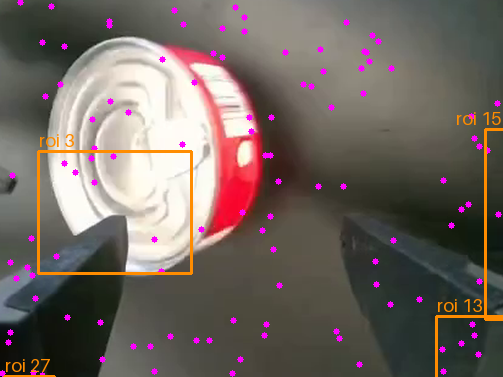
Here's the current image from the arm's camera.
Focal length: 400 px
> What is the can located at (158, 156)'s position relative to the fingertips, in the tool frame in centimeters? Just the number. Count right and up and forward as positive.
[-2.6, 0.8, 3.9]
